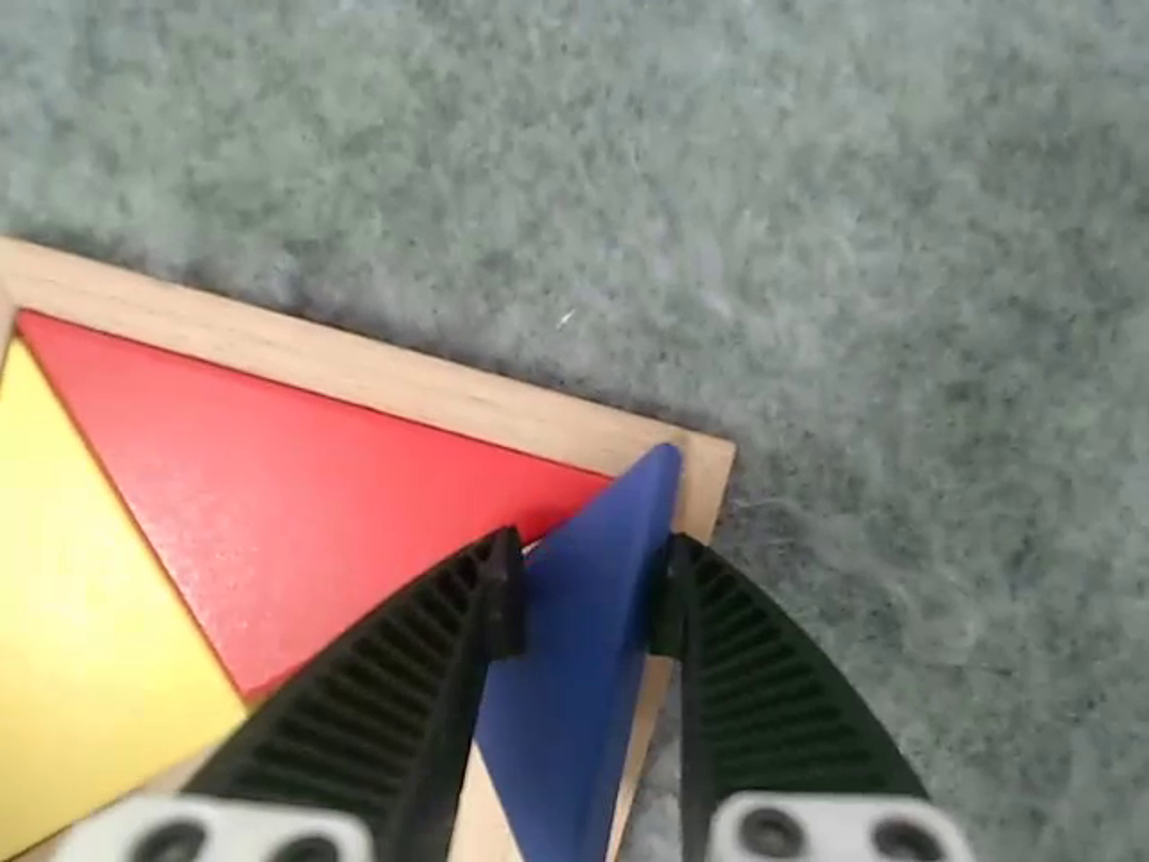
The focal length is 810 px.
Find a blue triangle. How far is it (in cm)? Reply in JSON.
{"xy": [557, 710], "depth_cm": 11.5}
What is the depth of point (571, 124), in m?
0.128
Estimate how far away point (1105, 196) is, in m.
0.130
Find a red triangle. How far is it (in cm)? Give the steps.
Position in the image: (289, 507)
Edge pixels: (233, 677), (314, 394)
Size in pixels = sqrt((314 - 233)**2 + (677 - 394)**2) = 294 px
True size ~ 4.6 cm
Distance from the camera = focal length * true size / size in pixels = 810 * 4.6 / 294 = 12.7 cm
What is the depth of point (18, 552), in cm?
12.3
